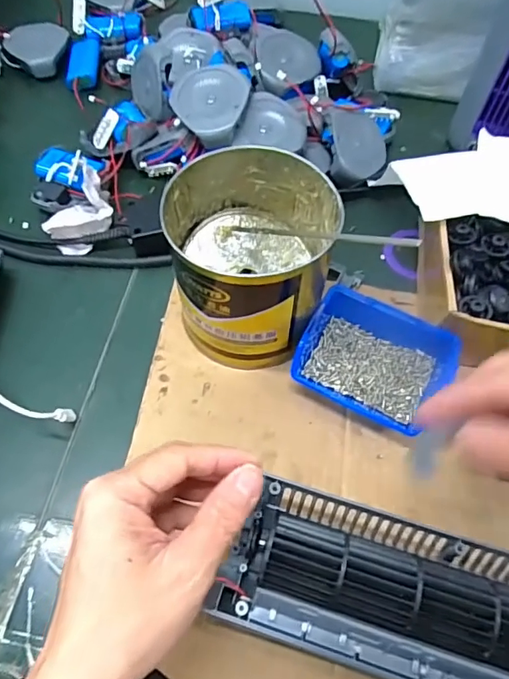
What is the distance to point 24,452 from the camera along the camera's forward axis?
37.5 cm

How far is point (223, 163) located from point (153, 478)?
242 millimetres

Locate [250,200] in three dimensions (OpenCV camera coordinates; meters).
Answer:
(-0.003, -0.113, 0.404)

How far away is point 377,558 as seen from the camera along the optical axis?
0.289 meters

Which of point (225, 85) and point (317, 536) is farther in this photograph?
point (225, 85)

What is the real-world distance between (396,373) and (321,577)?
173mm

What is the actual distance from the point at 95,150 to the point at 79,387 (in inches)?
10.06

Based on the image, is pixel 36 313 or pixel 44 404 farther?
pixel 36 313

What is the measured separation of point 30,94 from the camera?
1.902 ft

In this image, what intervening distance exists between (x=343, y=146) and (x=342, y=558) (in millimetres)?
374

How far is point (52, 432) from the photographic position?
1.260 feet

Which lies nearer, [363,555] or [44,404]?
[363,555]

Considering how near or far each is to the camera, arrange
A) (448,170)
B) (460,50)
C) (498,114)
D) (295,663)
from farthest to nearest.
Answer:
(460,50), (498,114), (448,170), (295,663)

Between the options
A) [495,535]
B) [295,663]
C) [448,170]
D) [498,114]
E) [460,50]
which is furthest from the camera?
[460,50]

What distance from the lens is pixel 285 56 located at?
1.761 feet

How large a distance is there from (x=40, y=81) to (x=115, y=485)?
1.837 ft

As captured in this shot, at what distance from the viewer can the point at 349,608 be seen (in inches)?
10.96

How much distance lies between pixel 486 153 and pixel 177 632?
1.476 feet

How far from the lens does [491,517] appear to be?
35.9cm

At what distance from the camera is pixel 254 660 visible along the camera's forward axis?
305mm

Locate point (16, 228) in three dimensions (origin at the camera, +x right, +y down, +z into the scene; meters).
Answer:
(-0.228, -0.107, 0.473)

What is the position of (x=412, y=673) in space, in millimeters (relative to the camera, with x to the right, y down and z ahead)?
(84, 179, 264)

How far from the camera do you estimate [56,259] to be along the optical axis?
1.508 ft
